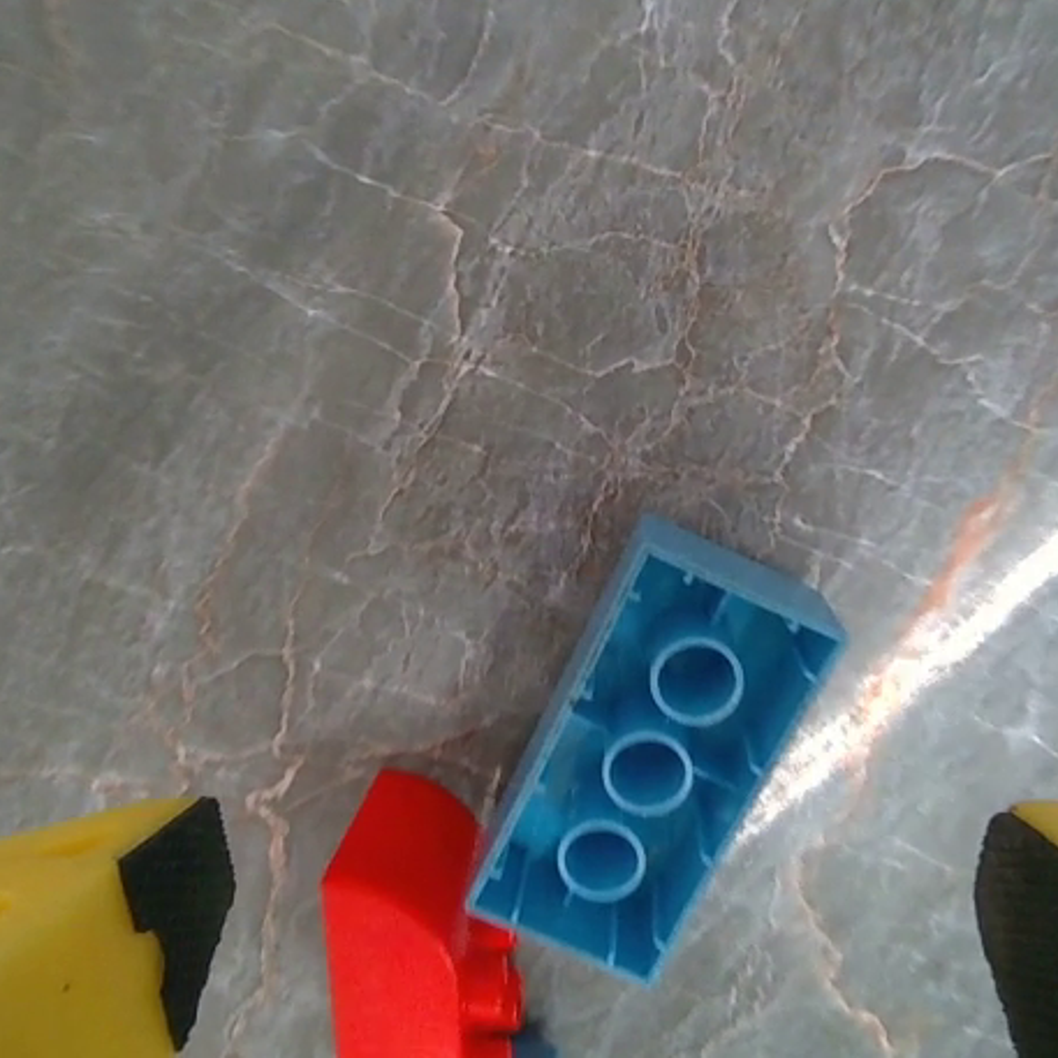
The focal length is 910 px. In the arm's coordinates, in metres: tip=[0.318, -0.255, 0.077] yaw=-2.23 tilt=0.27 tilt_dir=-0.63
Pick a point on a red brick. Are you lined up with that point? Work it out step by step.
Red brick: at (401, 931)
Going straight down, the gripper lands at: (609, 688)
Gap right in the picture ≈ -0.030 m
Gap up in the picture ≈ -0.032 m
Picture right, in the arm's axes = (cos(yaw), sin(yaw)) = (cos(-2.23), sin(-2.23)) = (-0.612, -0.790)
Picture up, in the arm's axes = (-sin(yaw), cos(yaw)) = (0.790, -0.612)
Move = gap right × picture right + gap up × picture up = -0.030 × (-0.612, -0.790) + (-0.032) × (0.790, -0.612) = (-0.007, 0.043) m
Goal = tip + move = (0.318, -0.255) + (-0.007, 0.043) = (0.311, -0.212) m
Distance to move = √((-0.007)² + 0.043²) = 0.044 m
Lined up (within 0.02 m)? 0.044 ≥ 0.02, so no
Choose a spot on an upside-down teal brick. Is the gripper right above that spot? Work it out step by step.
Upside-down teal brick: at (656, 776)
Going straight down, the gripper lands at: (609, 688)
Gap right in the picture ≈ 0.006 m
Gap up in the picture ≈ -0.013 m
Picture right, in the arm's axes = (cos(yaw), sin(yaw)) = (cos(-2.23), sin(-2.23)) = (-0.612, -0.790)
Picture up, in the arm's axes = (-sin(yaw), cos(yaw)) = (0.790, -0.612)
Move = gap right × picture right + gap up × picture up = 0.006 × (-0.612, -0.790) + (-0.013) × (0.790, -0.612) = (-0.014, 0.003) m
Goal = tip + move = (0.318, -0.255) + (-0.014, 0.003) = (0.304, -0.252) m
Distance to move = √((-0.014)² + 0.003²) = 0.014 m
Lined up (within 0.02 m)? 0.014 < 0.02, so yes
